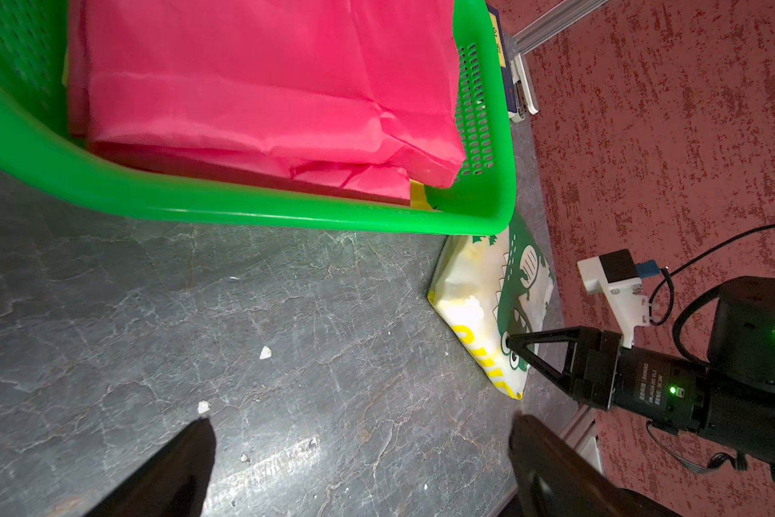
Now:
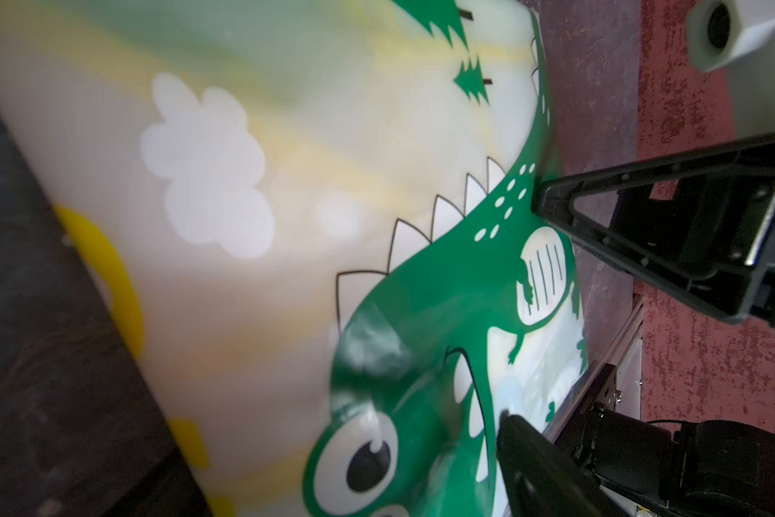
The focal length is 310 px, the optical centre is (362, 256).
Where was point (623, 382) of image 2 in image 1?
hidden
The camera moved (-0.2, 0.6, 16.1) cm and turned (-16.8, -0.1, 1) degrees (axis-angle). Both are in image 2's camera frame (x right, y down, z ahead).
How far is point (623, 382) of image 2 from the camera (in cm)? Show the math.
In image 1: hidden, so can't triangulate
Estimated depth ≈ 45.6 cm
